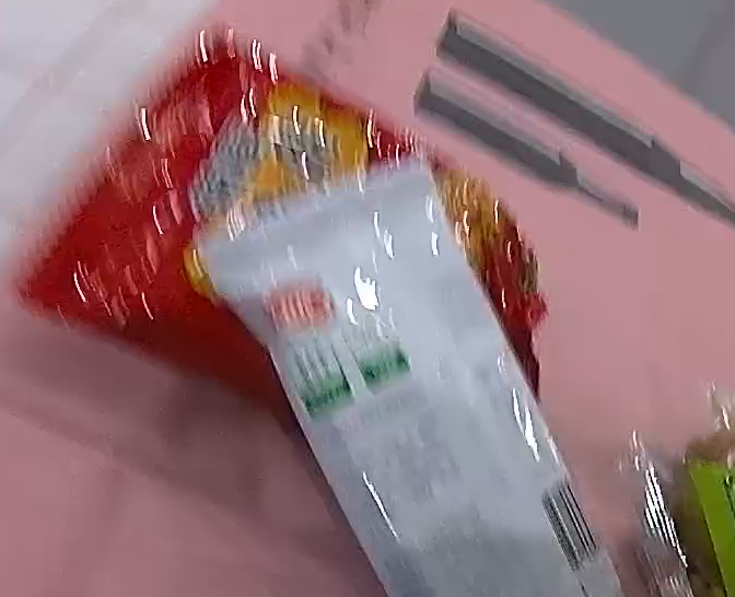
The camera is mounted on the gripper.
[INFO] closer to viewer the spot at (637, 354) vs the spot at (330, 480): the spot at (330, 480)
[INFO] sensor-to-spot at (676, 430) distance: 241 mm
[INFO] the spot at (517, 373) distance from the spot at (330, 480): 50 mm
[INFO] the spot at (190, 447) depth: 169 mm
[INFO] more remote of the spot at (509, 317) and the spot at (337, 262): the spot at (509, 317)
